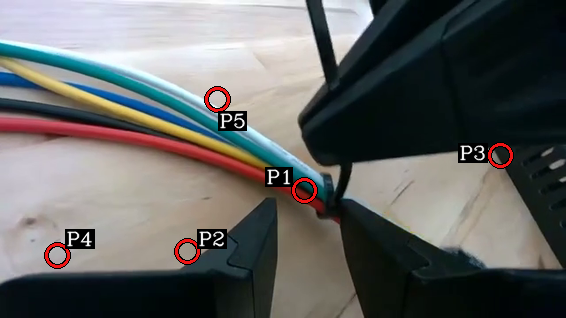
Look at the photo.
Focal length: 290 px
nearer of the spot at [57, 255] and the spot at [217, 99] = spot at [57, 255]
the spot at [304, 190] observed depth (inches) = 5
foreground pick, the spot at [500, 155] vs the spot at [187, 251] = spot at [187, 251]
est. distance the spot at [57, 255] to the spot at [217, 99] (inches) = 4
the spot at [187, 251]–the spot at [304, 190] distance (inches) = 2
